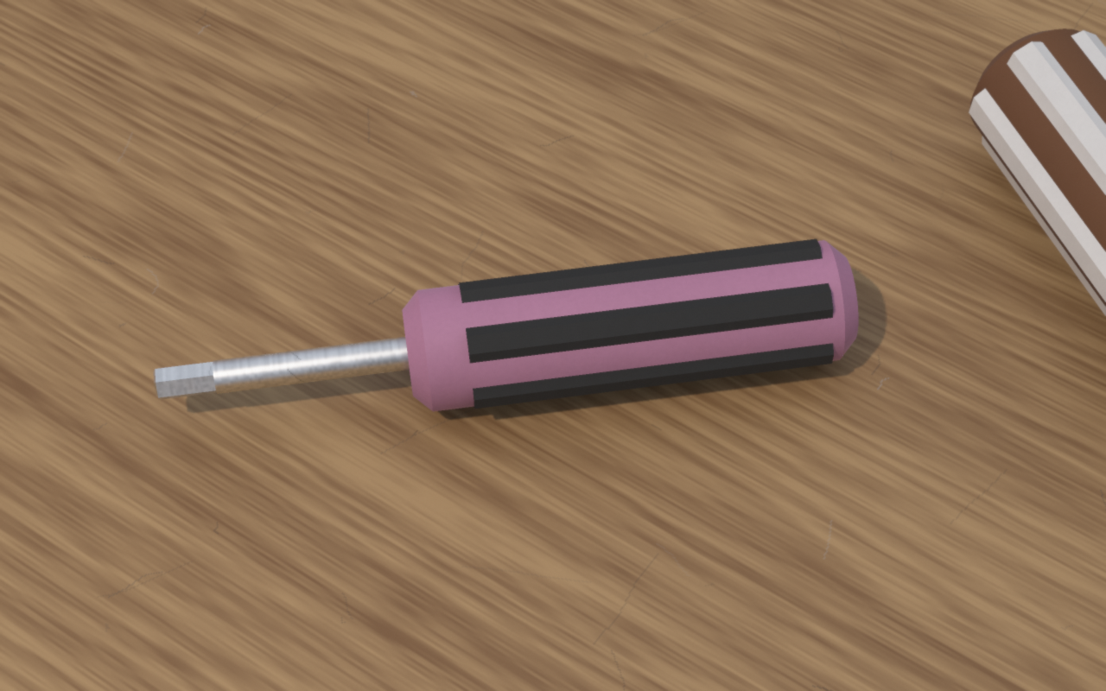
Between the surface at column 175, row 40 and the surface at column 702, row 295, the one lying at greater depth is the surface at column 175, row 40.
The surface at column 615, row 348 lies at roughly 14.0 inches from the camera.
Depth-wise, of the surface at column 331, row 104 and the surface at column 493, row 283, the nearer is the surface at column 493, row 283.
The direct distance between the surface at column 615, row 348 and the surface at column 493, row 283 works out to 0.9 inches.
From the lens, the screwdriver at column 585, row 331 is about 13.9 inches away.
Relative to the camera, the surface at column 680, row 348 sits at a depth of 14.1 inches.
Measured from the camera, the surface at column 1044, row 155 is 14.7 inches away.
The distance of the surface at column 1044, row 155 from the screwdriver at column 585, row 331 is about 3.5 inches.
